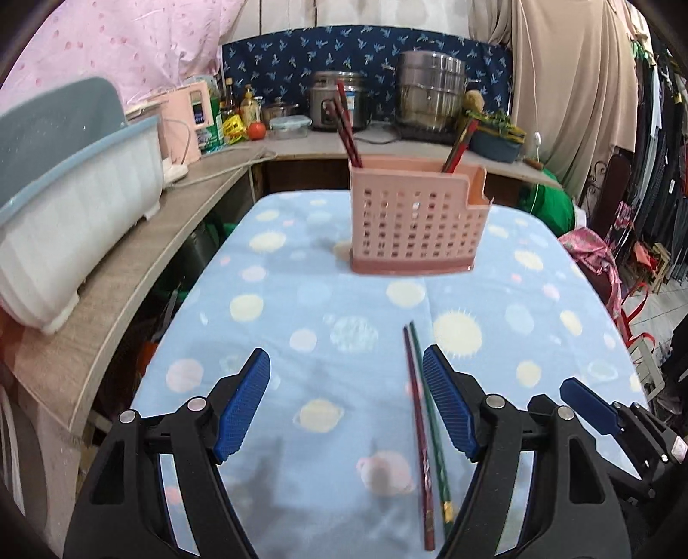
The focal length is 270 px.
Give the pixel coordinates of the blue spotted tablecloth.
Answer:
(301, 301)

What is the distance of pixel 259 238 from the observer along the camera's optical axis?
0.433 m

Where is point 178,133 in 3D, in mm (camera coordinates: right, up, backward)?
(-459, 399, -540)

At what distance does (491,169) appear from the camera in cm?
72.3

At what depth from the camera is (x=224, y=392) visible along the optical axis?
81 mm

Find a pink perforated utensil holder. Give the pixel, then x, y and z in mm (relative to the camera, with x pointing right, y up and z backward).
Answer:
(415, 224), at (86, 67, -310)

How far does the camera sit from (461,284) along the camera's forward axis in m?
0.343

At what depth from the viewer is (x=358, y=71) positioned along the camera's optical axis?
968mm

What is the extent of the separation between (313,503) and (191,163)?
0.817 m

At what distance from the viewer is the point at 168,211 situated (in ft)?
1.297

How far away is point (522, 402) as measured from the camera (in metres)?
0.210

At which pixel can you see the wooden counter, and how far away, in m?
(129,275), 0.264 m

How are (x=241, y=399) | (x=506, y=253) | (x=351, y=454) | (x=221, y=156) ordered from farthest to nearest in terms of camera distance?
(x=221, y=156), (x=506, y=253), (x=351, y=454), (x=241, y=399)

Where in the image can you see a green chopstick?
[430,413]

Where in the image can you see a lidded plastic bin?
[73, 202]

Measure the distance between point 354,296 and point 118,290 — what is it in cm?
31.2

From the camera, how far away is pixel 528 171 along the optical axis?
0.772 m

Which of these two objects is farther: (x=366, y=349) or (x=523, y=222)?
(x=523, y=222)

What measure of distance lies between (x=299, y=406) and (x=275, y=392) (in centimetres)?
2.8

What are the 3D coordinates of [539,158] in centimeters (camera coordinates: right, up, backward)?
(109.0, 67.5, -106.7)

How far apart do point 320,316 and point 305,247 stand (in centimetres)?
14.4

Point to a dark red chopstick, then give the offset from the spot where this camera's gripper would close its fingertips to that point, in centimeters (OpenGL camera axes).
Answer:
[419,439], offset (6.7, -10.8, -6.7)

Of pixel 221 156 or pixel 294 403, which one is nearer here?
pixel 294 403
